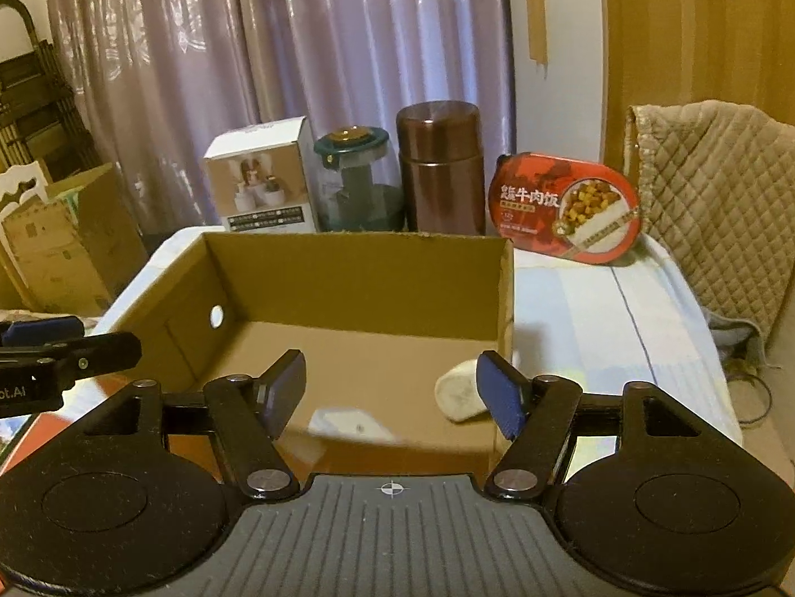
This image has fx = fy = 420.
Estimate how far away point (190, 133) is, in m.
1.489
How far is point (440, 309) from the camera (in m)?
0.417
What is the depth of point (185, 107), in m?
1.430
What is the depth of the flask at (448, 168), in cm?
55.3
